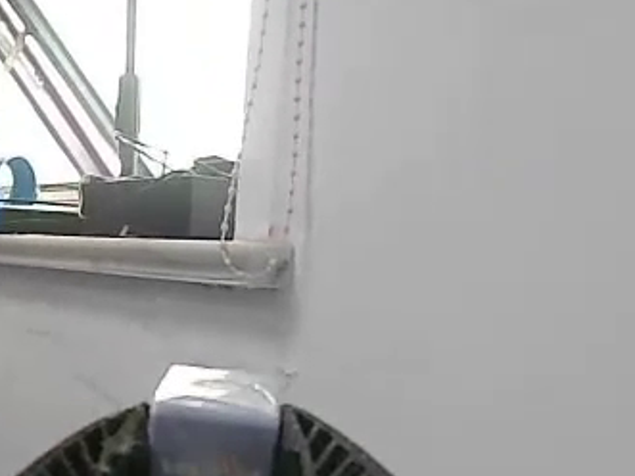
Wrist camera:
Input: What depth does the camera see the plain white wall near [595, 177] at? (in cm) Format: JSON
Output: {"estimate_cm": 48.4}
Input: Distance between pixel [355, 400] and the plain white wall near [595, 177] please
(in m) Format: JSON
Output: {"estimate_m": 0.211}
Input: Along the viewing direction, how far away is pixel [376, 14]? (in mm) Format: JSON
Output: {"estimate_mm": 603}
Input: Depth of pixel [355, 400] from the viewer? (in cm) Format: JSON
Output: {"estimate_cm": 57.7}
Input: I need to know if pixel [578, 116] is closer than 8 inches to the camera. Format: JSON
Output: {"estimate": false}
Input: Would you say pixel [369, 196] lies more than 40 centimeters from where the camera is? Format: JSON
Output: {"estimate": true}
